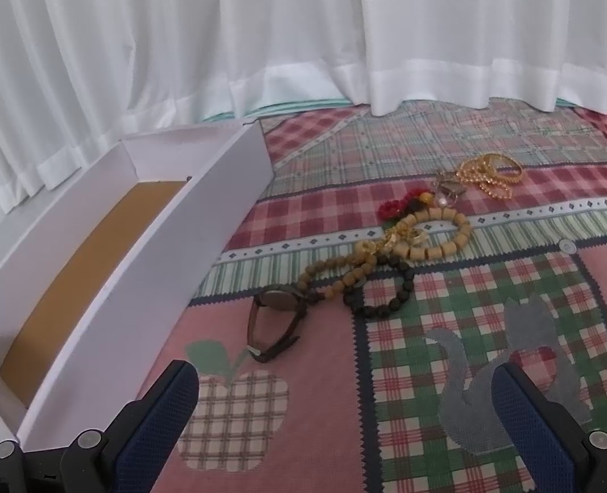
In camera coordinates, point (529, 313) has a depth of 0.274 metres.
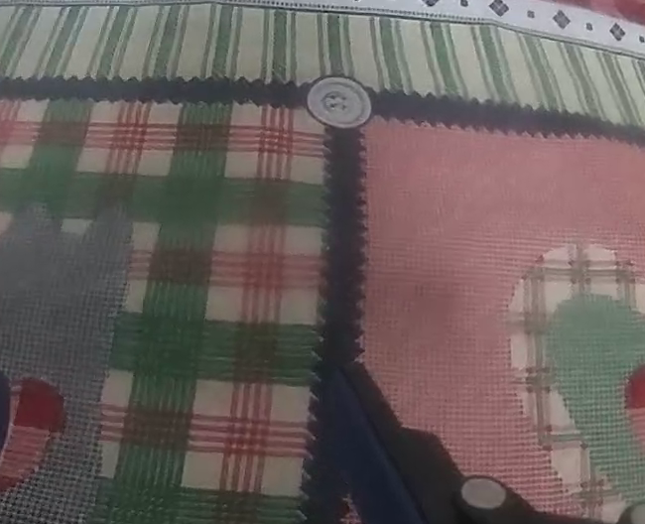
In camera coordinates, point (113, 31) has a depth of 0.223 metres.
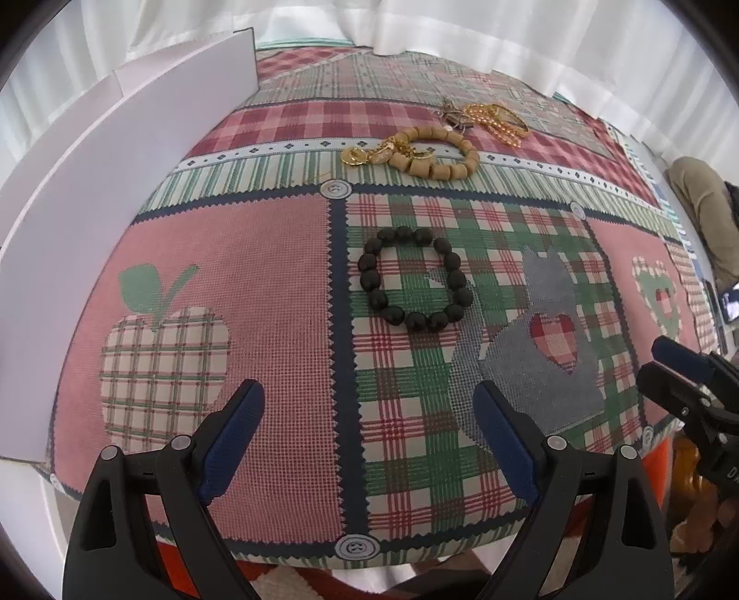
In camera coordinates, point (228, 458) has a depth of 0.071 metres.
